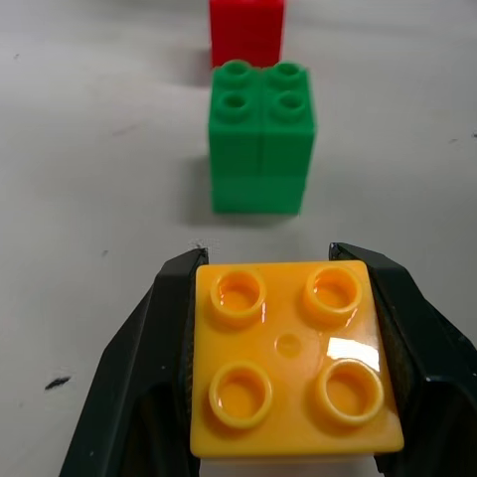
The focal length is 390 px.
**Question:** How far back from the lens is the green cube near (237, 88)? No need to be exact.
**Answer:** Approx. 12 centimetres.

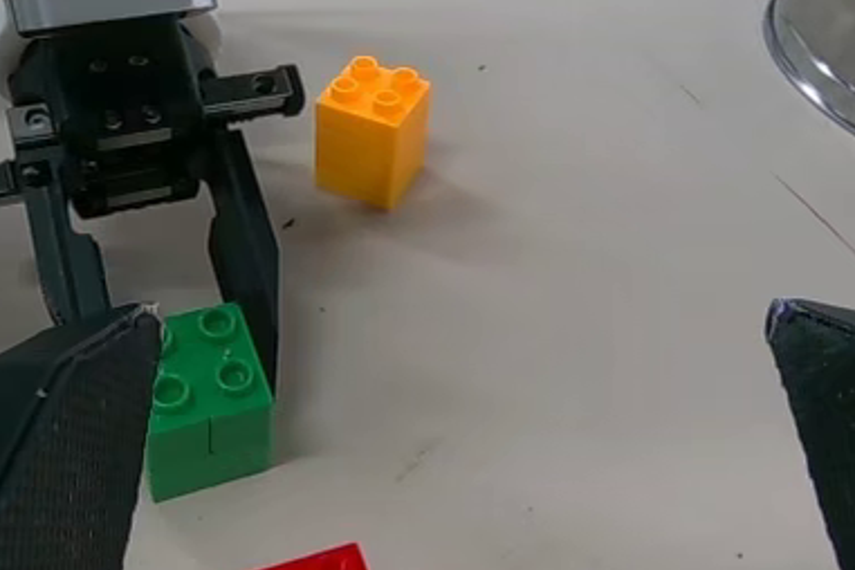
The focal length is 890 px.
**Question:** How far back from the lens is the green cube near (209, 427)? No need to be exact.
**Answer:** Approx. 21 centimetres.

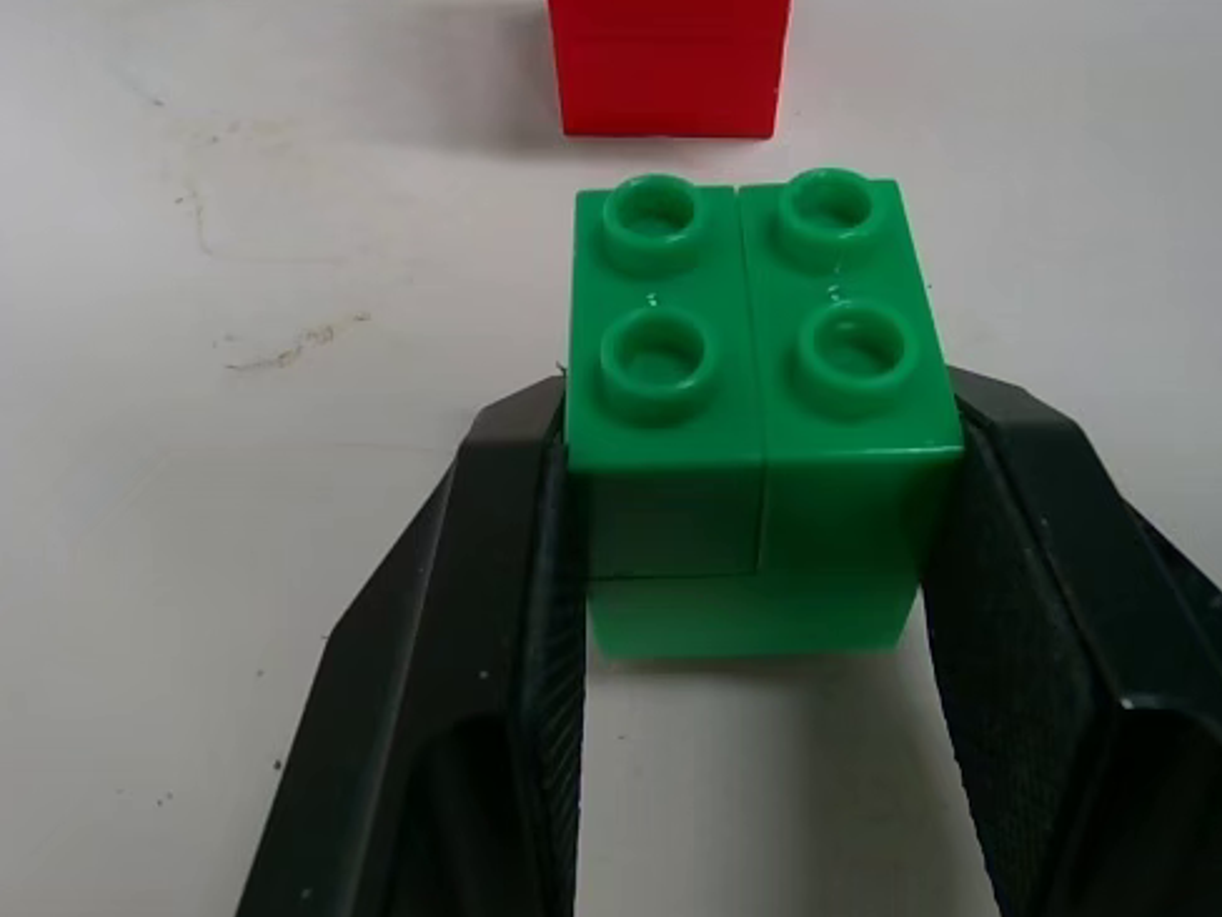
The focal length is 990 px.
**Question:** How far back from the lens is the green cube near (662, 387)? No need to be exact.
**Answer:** Approx. 8 centimetres.

